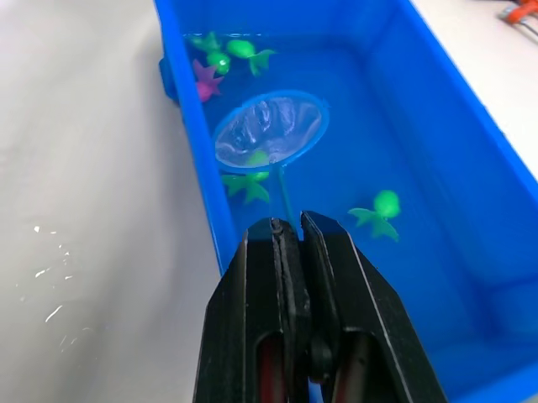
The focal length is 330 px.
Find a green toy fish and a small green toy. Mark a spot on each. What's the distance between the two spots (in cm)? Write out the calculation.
Green toy fish: at (208, 44), depth: about 24.3 cm
Small green toy: at (385, 201), depth: about 22.5 cm
Offset across the image: about 17.2 cm
Depth offset = 24.3 - 22.5 = 1.8 cm
Total distance = sqrt(offset across the image^2 + depth offset^2) = sqrt(17.2^2 + 1.8^2) = 17.3 cm
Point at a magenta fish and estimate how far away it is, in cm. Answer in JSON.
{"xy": [206, 84], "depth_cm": 23.7}
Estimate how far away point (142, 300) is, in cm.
19.0
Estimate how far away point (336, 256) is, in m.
0.068
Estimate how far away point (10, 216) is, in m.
0.195
